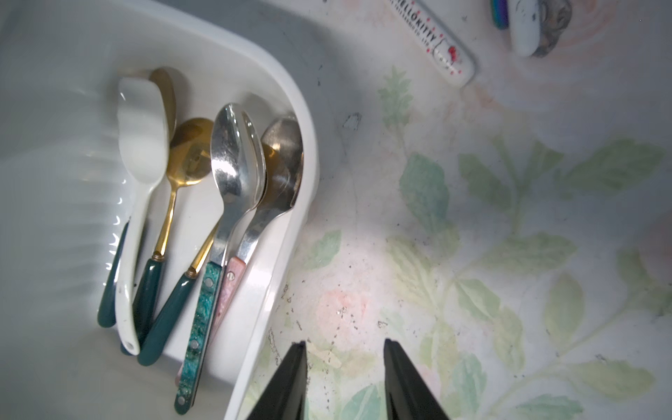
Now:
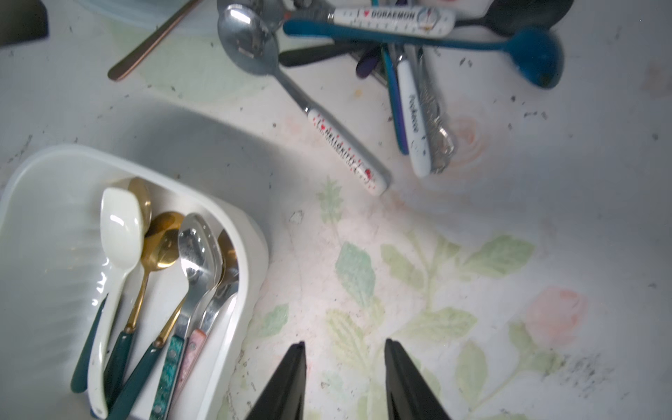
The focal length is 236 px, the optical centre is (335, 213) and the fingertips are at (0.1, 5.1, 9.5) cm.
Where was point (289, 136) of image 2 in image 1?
[344, 13]
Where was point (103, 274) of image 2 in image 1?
[122, 197]
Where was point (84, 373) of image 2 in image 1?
[111, 305]
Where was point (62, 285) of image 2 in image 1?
[76, 203]
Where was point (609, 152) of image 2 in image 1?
out of view
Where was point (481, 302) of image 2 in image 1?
[584, 226]
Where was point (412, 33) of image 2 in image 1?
out of view
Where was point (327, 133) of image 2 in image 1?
[398, 1]
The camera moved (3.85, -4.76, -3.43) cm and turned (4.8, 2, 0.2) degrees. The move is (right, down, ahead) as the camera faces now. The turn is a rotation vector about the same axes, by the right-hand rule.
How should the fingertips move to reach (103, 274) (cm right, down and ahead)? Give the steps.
In image 1: (122, 197)
Lens distortion: small, but non-square pixels can throw off triangulation
Depth ~ 20.8 cm
Right of the camera ~ -20.6 cm
Down from the camera ~ 5.0 cm
Offset = (right, down, depth) - fingertips = (-20.6, 5.0, 20.8) - (0.1, 5.1, 9.5) = (-20.7, -0.1, 11.3) cm
Would closing now pinch that exact spot? no
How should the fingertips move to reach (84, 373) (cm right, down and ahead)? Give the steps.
In image 1: (111, 305)
Lens distortion: small, but non-square pixels can throw off triangulation
Depth ~ 20.6 cm
Right of the camera ~ -22.1 cm
Down from the camera ~ 13.1 cm
Offset = (right, down, depth) - fingertips = (-22.1, 13.1, 20.6) - (0.1, 5.1, 9.5) = (-22.2, 8.0, 11.1) cm
Would closing now pinch that exact spot? no
